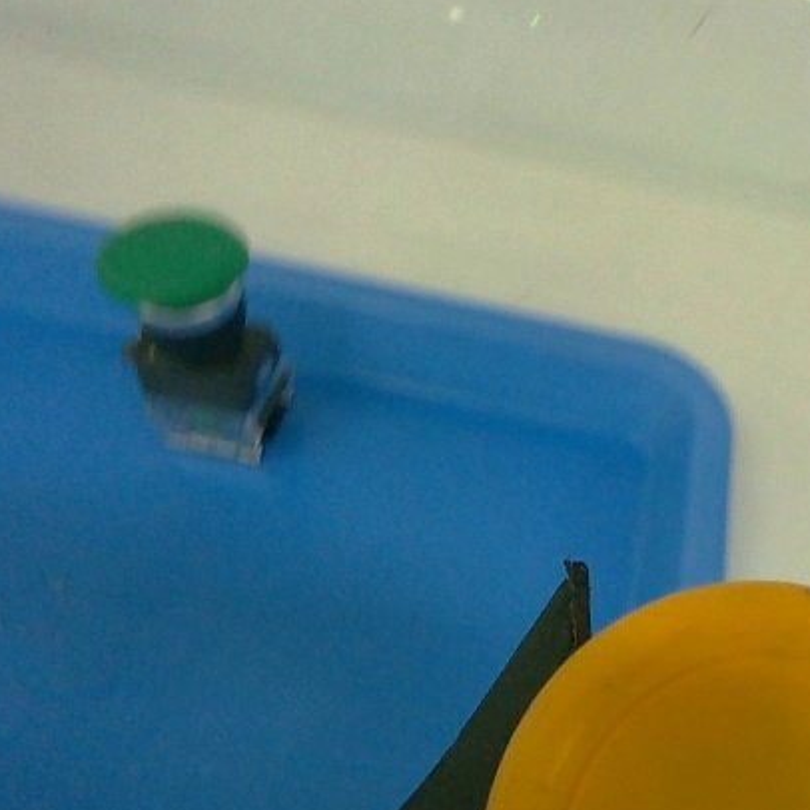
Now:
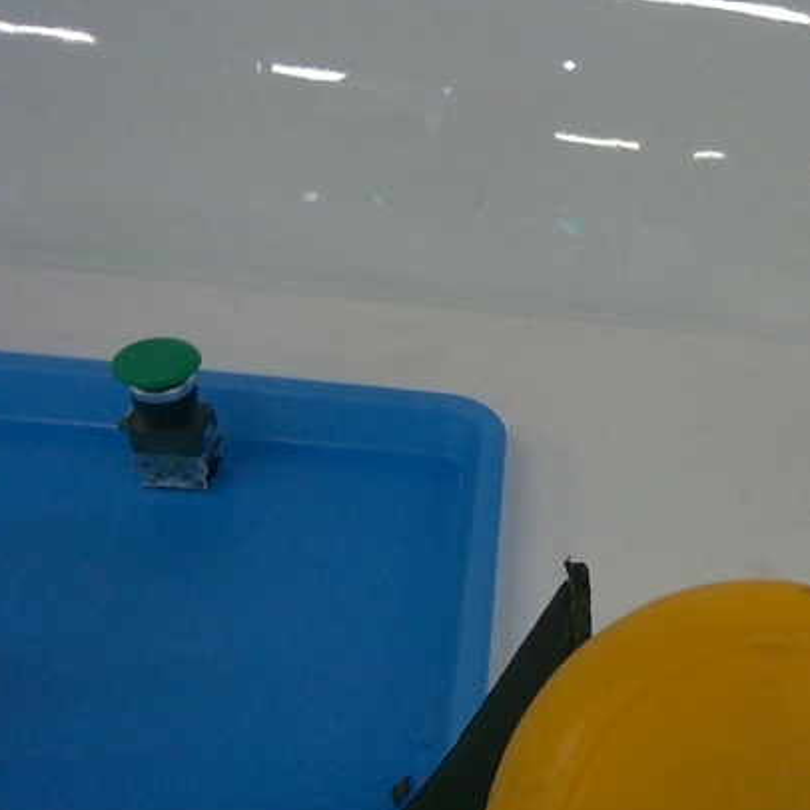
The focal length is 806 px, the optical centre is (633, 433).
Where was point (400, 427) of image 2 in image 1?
[562, 386]
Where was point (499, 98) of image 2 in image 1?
out of view
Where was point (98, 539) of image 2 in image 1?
[86, 533]
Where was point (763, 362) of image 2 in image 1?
out of view
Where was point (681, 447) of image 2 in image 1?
out of view
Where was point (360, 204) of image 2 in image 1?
[525, 14]
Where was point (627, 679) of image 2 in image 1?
moved
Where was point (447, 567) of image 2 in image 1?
hidden
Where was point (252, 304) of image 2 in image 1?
[363, 152]
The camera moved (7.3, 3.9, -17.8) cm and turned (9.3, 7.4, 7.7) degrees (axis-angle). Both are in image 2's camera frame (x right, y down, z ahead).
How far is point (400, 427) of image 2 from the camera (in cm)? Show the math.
Same point in image 1: (562, 386)
Lens distortion: small
With the camera's turn undone = (562, 386) rotated by (-9.3, -7.4, -7.7) degrees = (458, 535)
Disparity in y = 535 - 427 = 108 px
Pixels from centre = 535 - 433 = 102 px
Depth = (focal length * move down - pixels from centre * move ahead) / disparity = (806 * 3.9 - 102 * (-17.8)) / 108 = (3143.4 - (-1815.6)) / 108 = 4959 / 108 = 45.9 cm
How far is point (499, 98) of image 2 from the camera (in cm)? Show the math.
Same point in image 1: out of view, so can't triangulate
Estimated depth ≈ 57.4 cm
